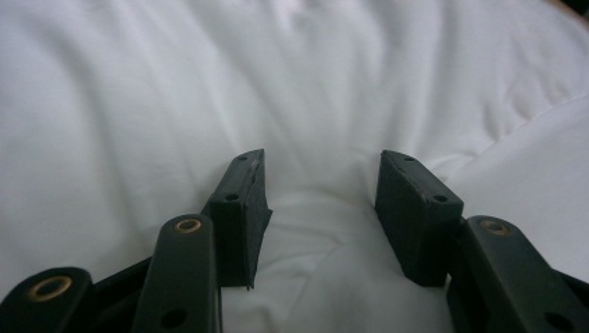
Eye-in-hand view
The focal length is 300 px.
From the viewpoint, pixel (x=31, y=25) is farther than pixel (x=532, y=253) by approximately 8.4 cm.
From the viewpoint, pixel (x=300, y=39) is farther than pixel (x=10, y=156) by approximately 7.1 cm.
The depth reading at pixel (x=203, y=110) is 14.0 cm.
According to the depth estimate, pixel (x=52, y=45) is 14.2 cm from the camera.
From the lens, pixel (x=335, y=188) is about 13.4 cm away.
